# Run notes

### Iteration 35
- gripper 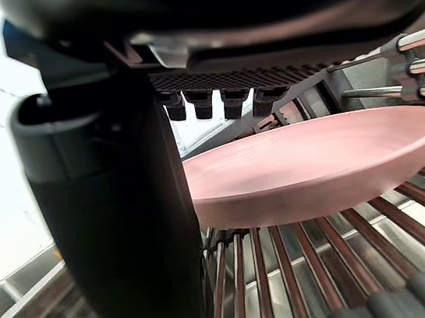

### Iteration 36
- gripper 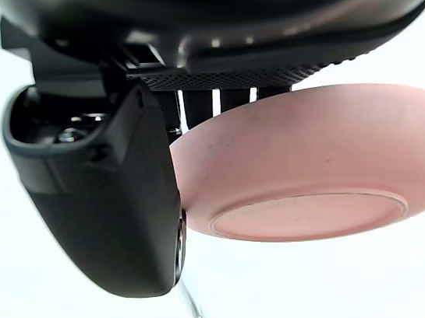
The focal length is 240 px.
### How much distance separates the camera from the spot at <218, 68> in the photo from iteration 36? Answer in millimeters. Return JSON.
{"result_mm": 61}

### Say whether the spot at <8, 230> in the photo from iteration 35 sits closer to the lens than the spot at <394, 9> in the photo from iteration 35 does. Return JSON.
{"result": false}


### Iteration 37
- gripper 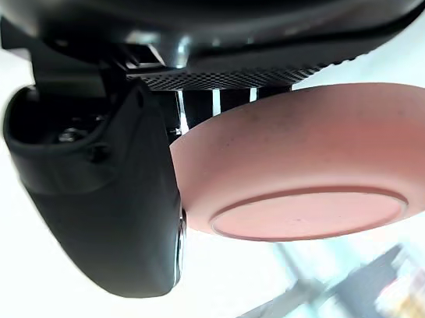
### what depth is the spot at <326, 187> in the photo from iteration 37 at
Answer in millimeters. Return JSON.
{"result_mm": 74}

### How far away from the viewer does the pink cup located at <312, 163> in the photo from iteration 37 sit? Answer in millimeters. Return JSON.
{"result_mm": 70}

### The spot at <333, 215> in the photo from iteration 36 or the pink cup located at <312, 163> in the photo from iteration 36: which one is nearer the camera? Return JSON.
{"result": "pink cup located at <312, 163> in the photo from iteration 36"}

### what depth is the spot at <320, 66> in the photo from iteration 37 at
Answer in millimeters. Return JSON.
{"result_mm": 70}

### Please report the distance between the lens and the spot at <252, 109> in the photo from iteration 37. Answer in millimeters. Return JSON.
{"result_mm": 71}

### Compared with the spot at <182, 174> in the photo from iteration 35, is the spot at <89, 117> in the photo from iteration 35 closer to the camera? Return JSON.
{"result": true}

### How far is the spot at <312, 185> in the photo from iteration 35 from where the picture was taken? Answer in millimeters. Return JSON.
{"result_mm": 88}

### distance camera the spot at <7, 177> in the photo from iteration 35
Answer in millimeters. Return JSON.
{"result_mm": 467}

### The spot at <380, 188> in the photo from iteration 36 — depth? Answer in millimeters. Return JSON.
{"result_mm": 85}

